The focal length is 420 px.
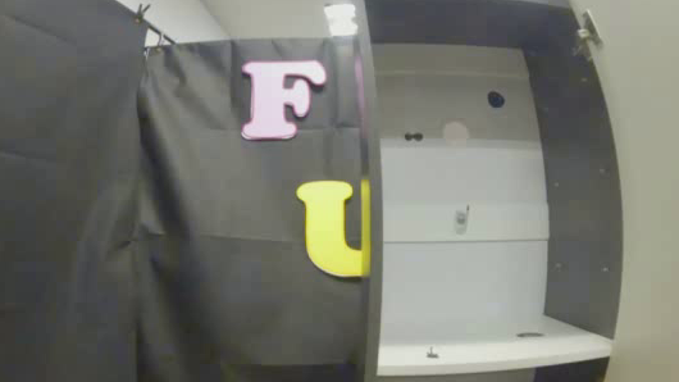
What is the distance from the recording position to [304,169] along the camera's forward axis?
122.7 centimetres

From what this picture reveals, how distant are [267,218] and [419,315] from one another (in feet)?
1.961

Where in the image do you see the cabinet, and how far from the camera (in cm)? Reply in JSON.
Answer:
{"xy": [582, 198], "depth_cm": 58.9}

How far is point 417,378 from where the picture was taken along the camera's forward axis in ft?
2.162

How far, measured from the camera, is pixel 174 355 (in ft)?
3.296

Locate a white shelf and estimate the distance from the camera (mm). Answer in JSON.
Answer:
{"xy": [491, 346], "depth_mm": 510}

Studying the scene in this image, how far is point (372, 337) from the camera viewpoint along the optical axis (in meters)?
0.429

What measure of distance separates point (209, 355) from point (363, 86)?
0.934 metres

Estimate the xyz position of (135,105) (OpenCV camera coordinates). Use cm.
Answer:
(-64.4, -32.6, 118.0)

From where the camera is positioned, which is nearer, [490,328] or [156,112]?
[490,328]

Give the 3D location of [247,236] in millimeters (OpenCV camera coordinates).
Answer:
(-255, 145, 1122)

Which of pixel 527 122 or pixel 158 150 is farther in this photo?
pixel 158 150

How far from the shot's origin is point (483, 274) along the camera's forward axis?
70.7 centimetres

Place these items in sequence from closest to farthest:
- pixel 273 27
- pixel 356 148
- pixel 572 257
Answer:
pixel 572 257, pixel 356 148, pixel 273 27

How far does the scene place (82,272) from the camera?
857mm

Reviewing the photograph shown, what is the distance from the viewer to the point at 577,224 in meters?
0.603

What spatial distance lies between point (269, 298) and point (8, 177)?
75.6 cm

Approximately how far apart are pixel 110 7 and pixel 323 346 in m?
1.395

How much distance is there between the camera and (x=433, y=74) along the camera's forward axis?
78.5cm
